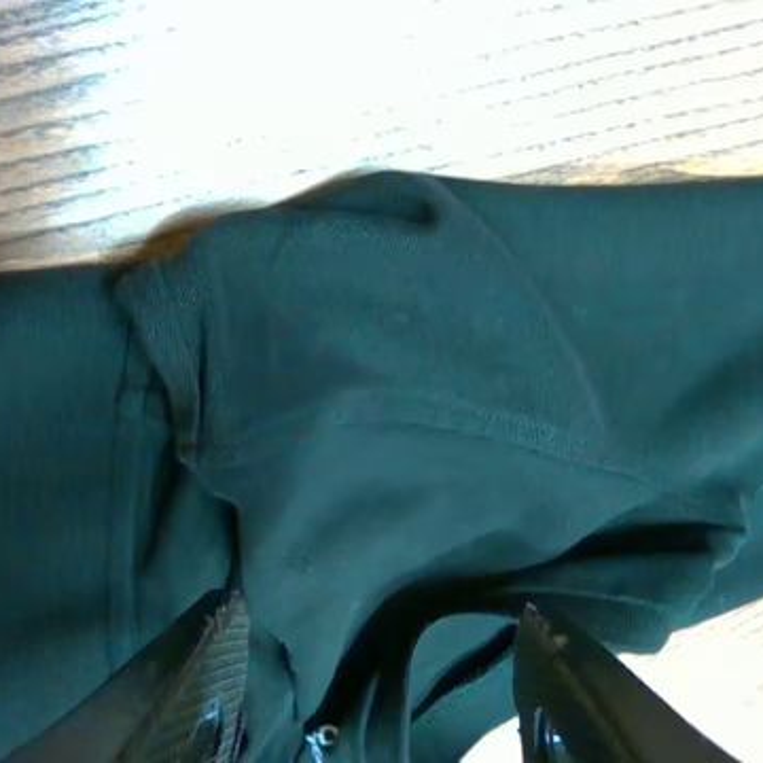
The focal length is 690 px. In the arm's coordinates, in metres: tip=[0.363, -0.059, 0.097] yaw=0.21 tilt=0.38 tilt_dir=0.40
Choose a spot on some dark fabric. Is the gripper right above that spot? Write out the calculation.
Dark fabric: pixel (588, 401)
Spot straight below the gripper: (257, 397)
Error right in the picture ≈ 0.104 m
Error up in the picture ≈ -0.018 m
Picture right, in the arm's axes = (cos(yaw), sin(yaw)) = (cos(0.21), sin(0.21)) = (0.978, 0.208)
Picture up, in the arm's axes = (-sin(yaw), cos(yaw)) = (-0.208, 0.978)
Move = error right × picture right + error up × picture up = 0.104 × (0.978, 0.208) + (-0.018) × (-0.208, 0.978) = (0.105, 0.004) m
Target = tip + move = (0.363, -0.059) + (0.105, 0.004) = (0.468, -0.055) m
Length of the move = √(0.105² + 0.004²) = 0.105 m
Lined up (within 0.02 m)? 0.105 ≥ 0.02, so no
